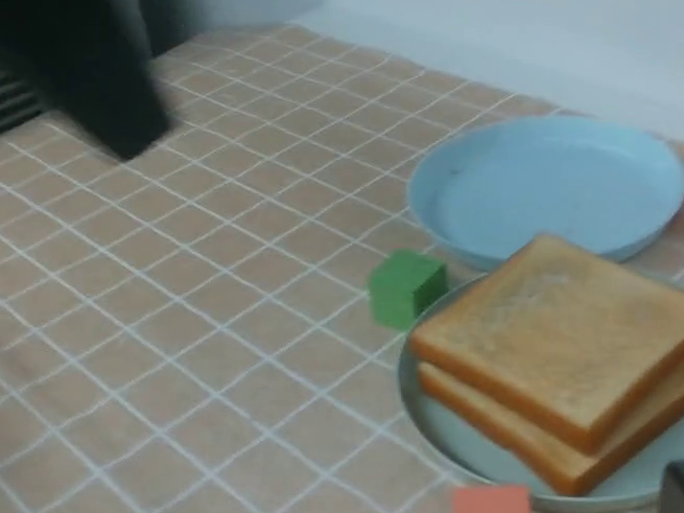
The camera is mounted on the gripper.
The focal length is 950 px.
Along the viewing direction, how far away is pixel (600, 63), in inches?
30.9 inches
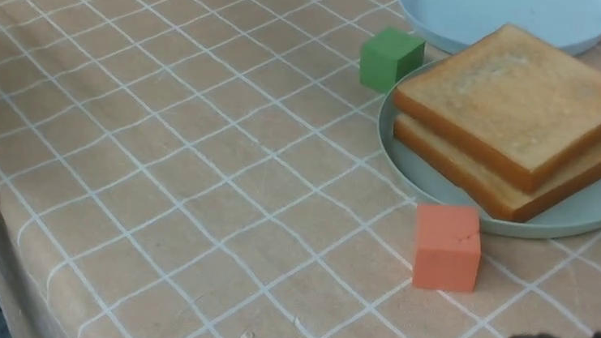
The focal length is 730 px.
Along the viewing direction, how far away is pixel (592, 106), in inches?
18.6 inches
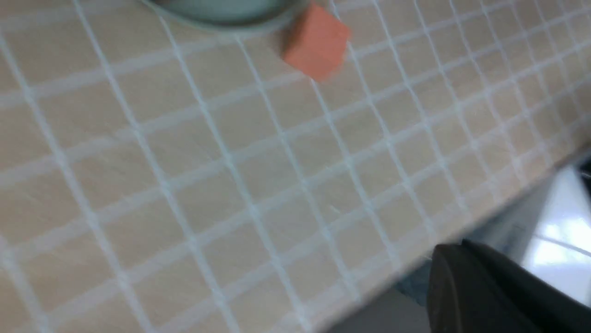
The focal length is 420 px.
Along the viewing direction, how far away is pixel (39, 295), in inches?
9.4 inches
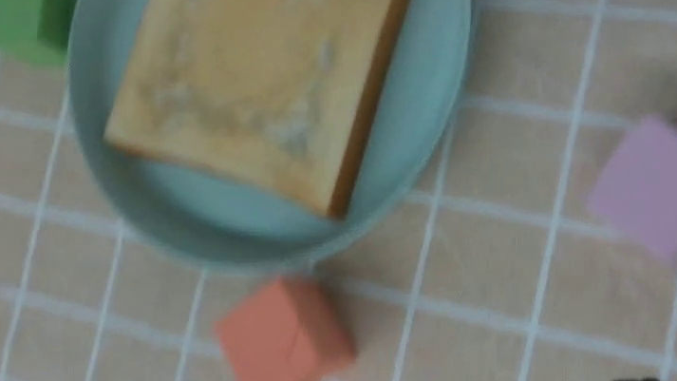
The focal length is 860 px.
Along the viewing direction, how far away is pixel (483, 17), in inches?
13.5 inches
